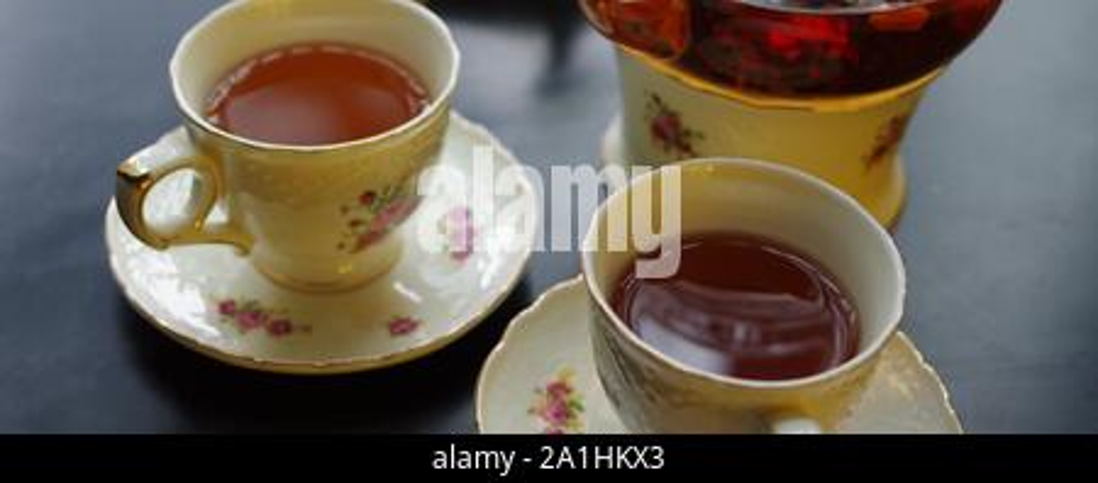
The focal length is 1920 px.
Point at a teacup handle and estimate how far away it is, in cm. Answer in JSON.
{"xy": [193, 208], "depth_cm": 55.7}
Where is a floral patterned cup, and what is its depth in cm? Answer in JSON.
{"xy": [769, 218], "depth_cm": 52.0}
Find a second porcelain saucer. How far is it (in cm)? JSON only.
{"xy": [579, 403], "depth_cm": 54.3}
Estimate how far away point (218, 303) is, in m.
0.570
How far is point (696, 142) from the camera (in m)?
0.572
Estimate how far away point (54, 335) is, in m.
0.564
